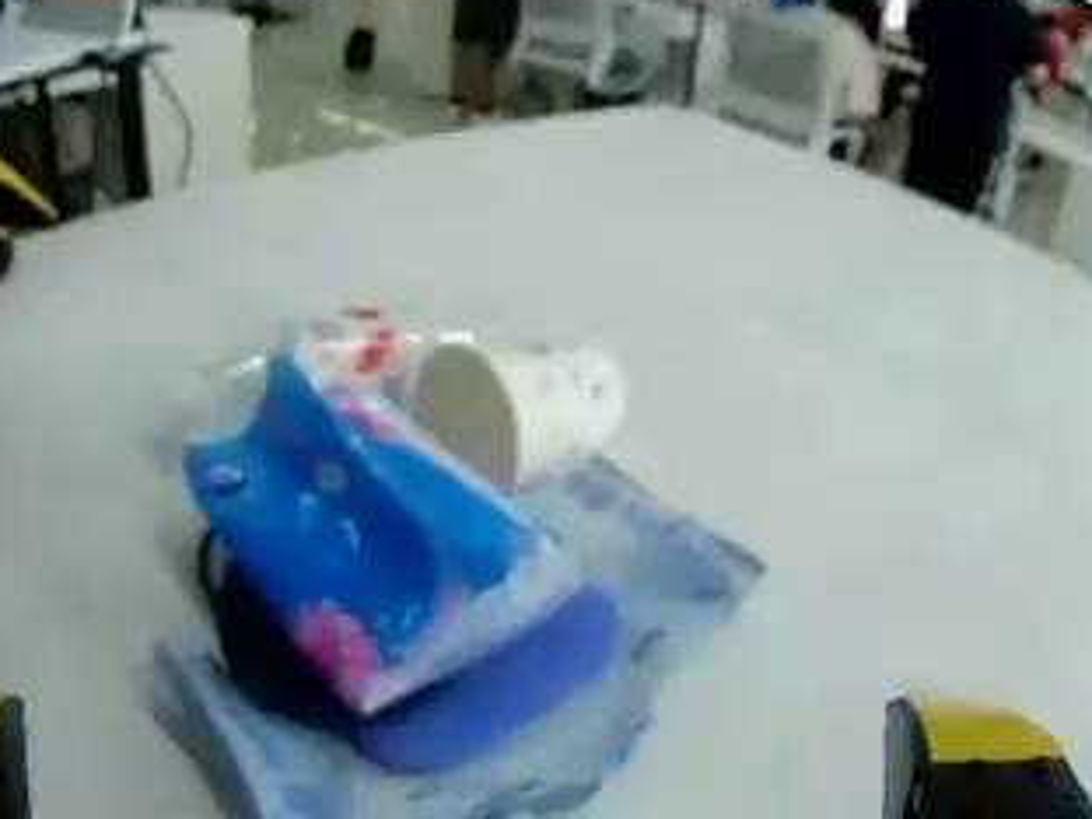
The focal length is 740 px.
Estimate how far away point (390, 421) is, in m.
0.323
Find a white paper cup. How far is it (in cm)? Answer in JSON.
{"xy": [530, 414], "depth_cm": 30.5}
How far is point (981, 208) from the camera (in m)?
2.186
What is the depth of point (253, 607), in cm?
26.0
